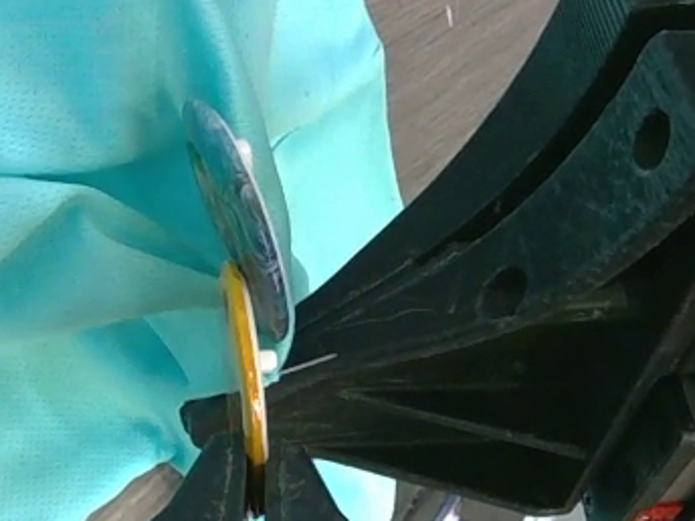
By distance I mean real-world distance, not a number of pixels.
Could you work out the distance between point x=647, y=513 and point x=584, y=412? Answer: 22 millimetres.
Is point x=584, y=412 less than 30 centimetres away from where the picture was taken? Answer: Yes.
